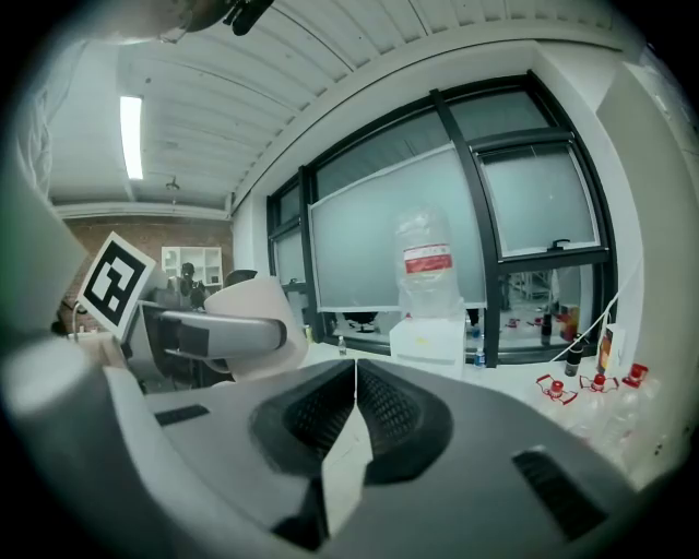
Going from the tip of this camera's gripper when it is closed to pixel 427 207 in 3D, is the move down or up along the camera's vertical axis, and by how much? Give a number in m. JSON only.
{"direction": "up", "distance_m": 0.330}

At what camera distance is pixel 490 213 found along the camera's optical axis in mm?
800

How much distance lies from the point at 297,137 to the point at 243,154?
2.817 feet

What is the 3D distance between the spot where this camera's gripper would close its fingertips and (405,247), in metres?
0.595

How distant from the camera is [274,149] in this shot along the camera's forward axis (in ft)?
5.035

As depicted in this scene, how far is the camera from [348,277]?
1544 mm

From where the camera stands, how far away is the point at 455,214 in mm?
983

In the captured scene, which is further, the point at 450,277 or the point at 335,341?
the point at 335,341

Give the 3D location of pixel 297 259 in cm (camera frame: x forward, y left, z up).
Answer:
(197.0, 69.2, 25.1)

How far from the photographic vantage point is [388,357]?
1.292m

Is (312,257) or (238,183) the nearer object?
(312,257)

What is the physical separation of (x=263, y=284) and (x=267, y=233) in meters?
2.515

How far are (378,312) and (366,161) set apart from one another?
4.764ft

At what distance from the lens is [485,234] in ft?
2.724

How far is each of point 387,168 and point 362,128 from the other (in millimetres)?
586

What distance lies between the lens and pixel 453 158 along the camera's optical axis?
0.926 m

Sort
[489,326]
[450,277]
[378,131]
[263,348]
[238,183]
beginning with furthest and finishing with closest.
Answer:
1. [238,183]
2. [378,131]
3. [489,326]
4. [450,277]
5. [263,348]

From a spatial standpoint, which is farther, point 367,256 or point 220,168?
point 220,168

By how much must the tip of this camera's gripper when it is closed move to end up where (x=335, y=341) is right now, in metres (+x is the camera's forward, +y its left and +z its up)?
(1.559, 0.180, -0.593)

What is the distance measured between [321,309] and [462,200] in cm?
161.3

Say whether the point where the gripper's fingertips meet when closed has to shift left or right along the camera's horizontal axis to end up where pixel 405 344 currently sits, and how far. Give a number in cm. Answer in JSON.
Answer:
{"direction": "right", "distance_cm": 21.3}

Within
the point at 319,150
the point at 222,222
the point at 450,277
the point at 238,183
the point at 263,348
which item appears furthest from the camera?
the point at 222,222

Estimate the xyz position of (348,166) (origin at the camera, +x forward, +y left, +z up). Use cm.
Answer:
(152.5, 5.0, 117.9)

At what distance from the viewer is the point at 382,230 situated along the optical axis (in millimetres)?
1311

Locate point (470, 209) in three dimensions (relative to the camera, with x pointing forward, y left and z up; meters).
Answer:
(0.922, -0.777, 0.472)

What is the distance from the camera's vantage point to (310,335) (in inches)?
69.98

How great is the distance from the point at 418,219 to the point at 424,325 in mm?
417
